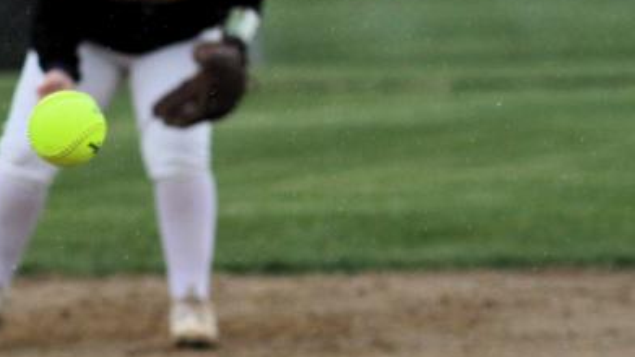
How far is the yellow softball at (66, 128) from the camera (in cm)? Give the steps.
Edges: (26, 128), (107, 128)
True size ≈ 23.7 cm
Size in the image = 107 - 26 = 81 px
Focal length ≈ 5340 px
Depth = focal length * true size / size in the image = 5340 * 23.7 / 81 = 1562.4 cm
